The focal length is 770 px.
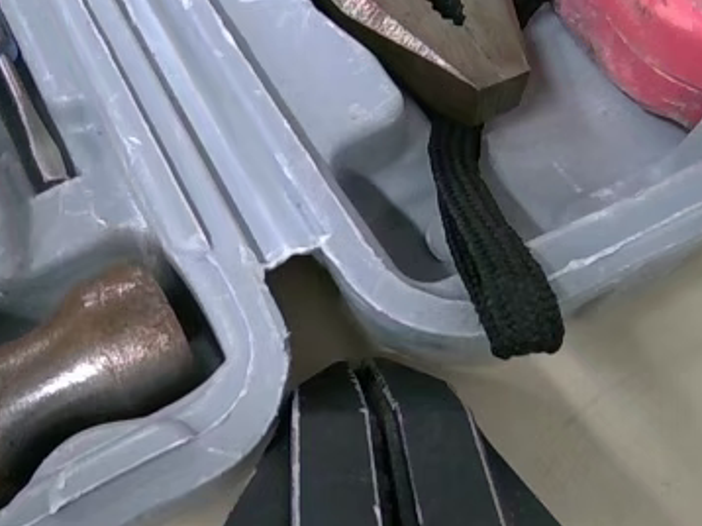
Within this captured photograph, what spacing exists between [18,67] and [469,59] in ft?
0.217

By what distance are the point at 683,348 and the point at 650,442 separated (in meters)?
0.014

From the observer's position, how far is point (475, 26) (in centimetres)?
11.3

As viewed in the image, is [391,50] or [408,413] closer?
[408,413]

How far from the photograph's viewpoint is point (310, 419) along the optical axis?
0.275 feet

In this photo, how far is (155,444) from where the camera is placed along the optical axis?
7.8cm

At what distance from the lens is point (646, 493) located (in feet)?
0.319

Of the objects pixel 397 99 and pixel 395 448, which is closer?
pixel 395 448

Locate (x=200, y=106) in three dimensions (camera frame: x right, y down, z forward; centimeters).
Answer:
(-2.1, -2.1, 10.6)

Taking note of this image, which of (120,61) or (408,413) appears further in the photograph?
(120,61)

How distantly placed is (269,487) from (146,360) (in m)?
0.023

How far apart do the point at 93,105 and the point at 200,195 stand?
0.94 inches

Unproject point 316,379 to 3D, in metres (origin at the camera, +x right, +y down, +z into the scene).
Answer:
(-0.004, 0.015, 0.094)

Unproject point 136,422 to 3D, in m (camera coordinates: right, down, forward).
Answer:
(-0.024, 0.018, 0.082)

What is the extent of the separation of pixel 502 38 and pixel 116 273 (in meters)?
0.063

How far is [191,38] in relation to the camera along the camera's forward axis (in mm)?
112

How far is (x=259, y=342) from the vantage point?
0.087 meters

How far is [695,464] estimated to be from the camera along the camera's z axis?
9.9 centimetres

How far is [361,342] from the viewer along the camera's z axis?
0.103m

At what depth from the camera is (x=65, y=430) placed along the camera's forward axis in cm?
8.5
